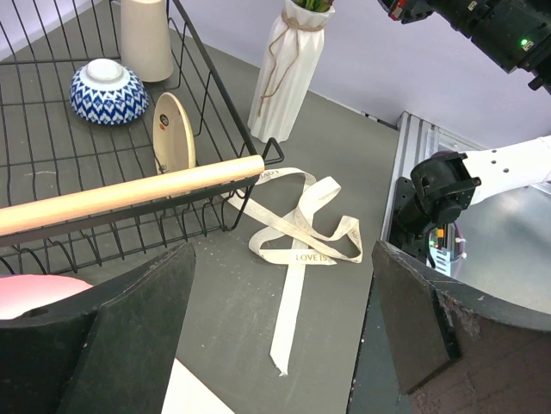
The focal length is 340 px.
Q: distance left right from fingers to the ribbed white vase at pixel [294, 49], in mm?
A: 15 mm right
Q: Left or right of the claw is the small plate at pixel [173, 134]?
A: left
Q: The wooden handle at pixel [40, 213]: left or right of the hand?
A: left
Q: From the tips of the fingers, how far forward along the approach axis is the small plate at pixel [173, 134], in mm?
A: approximately 296 mm
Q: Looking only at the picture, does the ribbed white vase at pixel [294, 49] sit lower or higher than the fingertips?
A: higher
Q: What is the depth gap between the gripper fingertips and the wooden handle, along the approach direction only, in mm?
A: approximately 69 mm
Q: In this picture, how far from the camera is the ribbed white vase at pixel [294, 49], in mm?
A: approximately 461 mm
